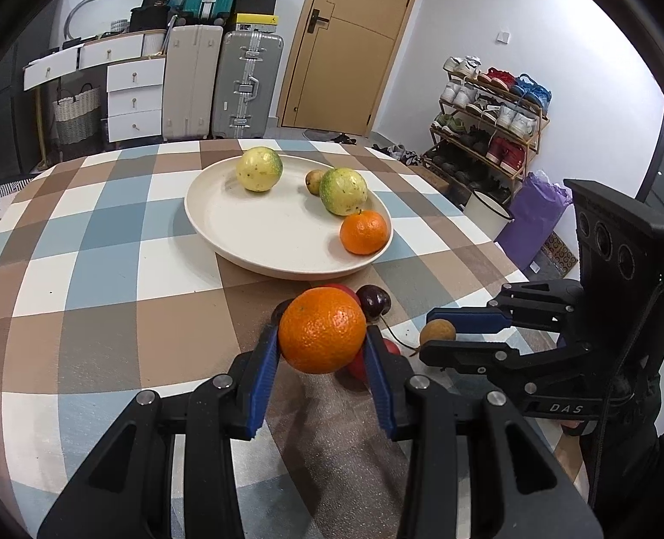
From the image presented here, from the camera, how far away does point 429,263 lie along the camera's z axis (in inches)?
10.57

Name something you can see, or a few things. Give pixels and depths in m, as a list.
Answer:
- small brownish fruit (313, 182): 0.279 m
- shoe rack (491, 118): 1.037 m

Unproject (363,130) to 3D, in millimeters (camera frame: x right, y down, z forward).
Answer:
(301, -1293, 2213)

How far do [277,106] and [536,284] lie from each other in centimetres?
210.3

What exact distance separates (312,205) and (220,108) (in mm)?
1358

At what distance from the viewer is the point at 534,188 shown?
95.5cm

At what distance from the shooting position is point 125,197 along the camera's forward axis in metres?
0.209

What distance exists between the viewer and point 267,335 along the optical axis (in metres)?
0.109

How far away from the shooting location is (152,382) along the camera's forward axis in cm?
11.4

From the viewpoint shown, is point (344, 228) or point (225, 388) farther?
point (344, 228)

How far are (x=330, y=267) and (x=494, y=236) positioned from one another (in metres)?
1.209

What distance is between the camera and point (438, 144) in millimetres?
1544

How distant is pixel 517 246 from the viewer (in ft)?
3.609

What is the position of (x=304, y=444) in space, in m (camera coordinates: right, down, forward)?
(-0.014, 0.094, 0.119)

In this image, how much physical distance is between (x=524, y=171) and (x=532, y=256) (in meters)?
0.456

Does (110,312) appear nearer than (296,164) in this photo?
Yes

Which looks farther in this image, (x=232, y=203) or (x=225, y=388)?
(x=232, y=203)

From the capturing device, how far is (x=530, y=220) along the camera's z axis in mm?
1009
